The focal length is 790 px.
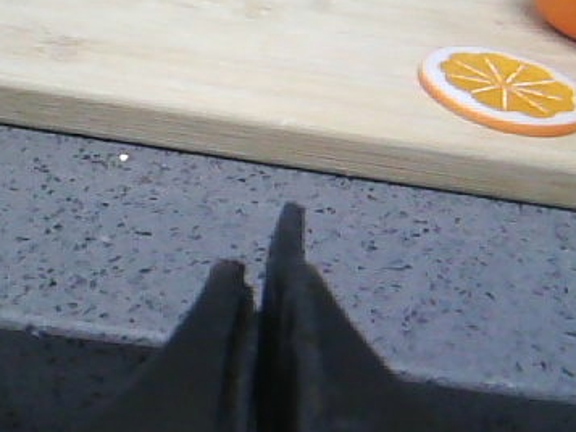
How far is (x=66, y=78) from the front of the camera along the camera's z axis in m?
0.24

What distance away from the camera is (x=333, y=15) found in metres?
0.31

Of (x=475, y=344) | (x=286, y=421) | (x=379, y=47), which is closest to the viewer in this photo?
(x=286, y=421)

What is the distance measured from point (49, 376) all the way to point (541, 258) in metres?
0.14

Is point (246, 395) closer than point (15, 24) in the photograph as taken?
Yes

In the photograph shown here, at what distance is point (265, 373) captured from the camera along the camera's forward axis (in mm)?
114

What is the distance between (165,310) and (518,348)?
0.284 feet

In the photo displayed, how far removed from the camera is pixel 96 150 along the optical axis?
0.24 m

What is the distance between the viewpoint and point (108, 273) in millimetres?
200

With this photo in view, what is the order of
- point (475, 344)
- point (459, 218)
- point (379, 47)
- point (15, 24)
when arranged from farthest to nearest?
point (379, 47) → point (15, 24) → point (459, 218) → point (475, 344)

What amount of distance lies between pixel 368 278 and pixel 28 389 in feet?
0.29

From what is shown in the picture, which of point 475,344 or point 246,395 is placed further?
point 475,344

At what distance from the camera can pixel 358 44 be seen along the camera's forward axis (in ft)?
0.96

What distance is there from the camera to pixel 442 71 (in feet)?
0.90

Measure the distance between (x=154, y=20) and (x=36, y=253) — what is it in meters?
0.12

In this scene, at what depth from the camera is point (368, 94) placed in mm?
262

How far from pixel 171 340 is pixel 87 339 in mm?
92

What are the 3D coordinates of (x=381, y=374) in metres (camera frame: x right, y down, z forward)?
(0.010, 0.017, 0.089)

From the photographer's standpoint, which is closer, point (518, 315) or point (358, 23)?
point (518, 315)

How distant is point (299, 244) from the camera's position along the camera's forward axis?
4.92 inches

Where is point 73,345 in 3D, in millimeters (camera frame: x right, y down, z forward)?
(-49, 30, 185)

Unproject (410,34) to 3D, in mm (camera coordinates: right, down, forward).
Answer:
(48, -71, 307)

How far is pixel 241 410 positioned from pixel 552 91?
0.706 ft
